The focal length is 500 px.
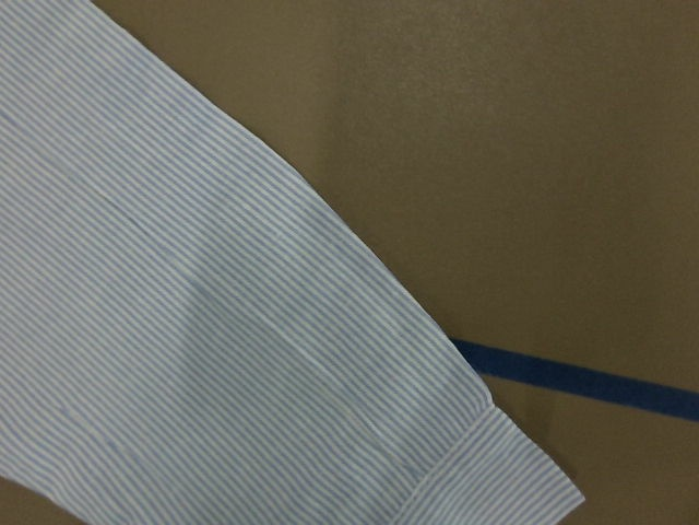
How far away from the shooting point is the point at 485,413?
0.564 ft

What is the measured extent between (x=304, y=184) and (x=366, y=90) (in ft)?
0.128

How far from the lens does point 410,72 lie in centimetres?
17.5

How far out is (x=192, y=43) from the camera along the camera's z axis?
17.7 cm

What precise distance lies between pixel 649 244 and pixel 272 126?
0.443 feet

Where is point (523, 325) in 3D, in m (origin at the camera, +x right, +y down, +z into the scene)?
(0.059, 0.022, 0.172)

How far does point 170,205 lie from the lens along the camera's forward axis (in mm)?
177

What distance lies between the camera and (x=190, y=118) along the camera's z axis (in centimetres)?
17.6

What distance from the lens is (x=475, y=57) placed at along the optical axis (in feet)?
0.571

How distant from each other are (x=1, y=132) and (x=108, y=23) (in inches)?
2.14

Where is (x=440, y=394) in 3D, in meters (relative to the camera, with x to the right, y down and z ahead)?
(0.031, 0.046, 0.173)

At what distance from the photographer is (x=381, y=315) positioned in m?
0.174

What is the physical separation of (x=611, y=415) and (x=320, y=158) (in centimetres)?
13.2

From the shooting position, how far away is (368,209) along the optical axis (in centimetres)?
17.5

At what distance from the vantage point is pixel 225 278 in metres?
0.176

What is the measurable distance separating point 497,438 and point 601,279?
2.53 inches

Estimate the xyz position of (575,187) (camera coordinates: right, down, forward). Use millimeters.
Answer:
(76, -25, 172)

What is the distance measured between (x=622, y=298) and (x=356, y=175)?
9.9 centimetres
